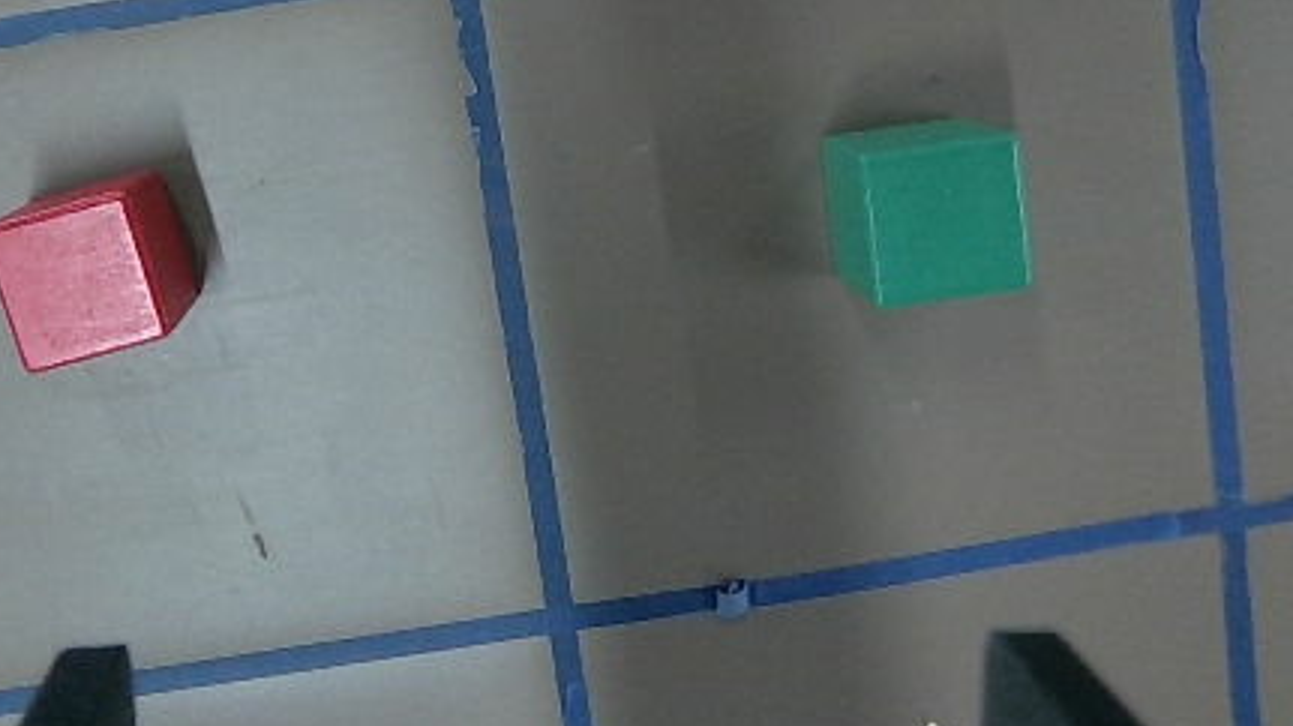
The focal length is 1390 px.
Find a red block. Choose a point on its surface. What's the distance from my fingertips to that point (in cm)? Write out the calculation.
Where the fingertips would meet: at (548, 669), depth ≈ 16.0 cm
Red block: at (94, 268), depth ≈ 43.5 cm
Forward = object depth − fingertip depth = 43.5 − 16.0 = 27.5 cm
Right of the fingertips ≈ -12.0 cm
Down from the fingertips ≈ -2.7 cm
Total distance = √(forward² + right² + down²) = √(27.5² + (-12.0)² + (-2.7)²) = 30.1 cm
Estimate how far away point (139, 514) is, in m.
0.500
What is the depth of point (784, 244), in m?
0.482
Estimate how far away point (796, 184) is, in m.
0.479
